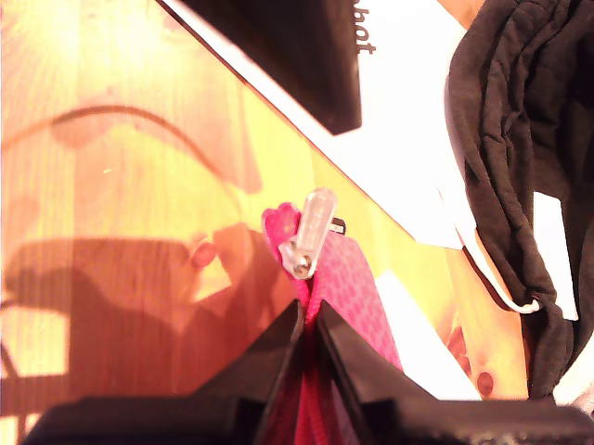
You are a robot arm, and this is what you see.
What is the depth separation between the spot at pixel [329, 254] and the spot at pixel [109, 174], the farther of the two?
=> 8.8 centimeters
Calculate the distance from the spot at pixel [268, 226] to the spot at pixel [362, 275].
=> 4.5 centimeters
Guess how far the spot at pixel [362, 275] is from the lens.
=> 15.6 centimeters
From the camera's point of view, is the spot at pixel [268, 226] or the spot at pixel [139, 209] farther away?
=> The spot at pixel [139, 209]
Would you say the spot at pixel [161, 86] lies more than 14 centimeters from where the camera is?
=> Yes
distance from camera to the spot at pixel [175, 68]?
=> 26.7 centimeters
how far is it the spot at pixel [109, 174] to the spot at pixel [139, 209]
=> 2.5 centimeters
